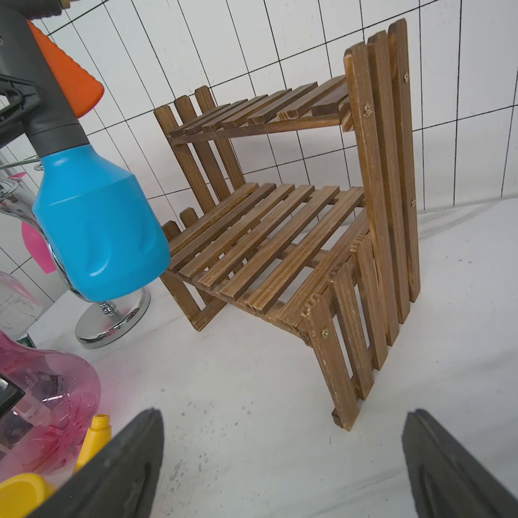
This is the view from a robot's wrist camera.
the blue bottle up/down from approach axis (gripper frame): Up: 0.3 inches
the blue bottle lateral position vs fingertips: Left: 6.9 inches
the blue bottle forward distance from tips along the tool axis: 7.4 inches
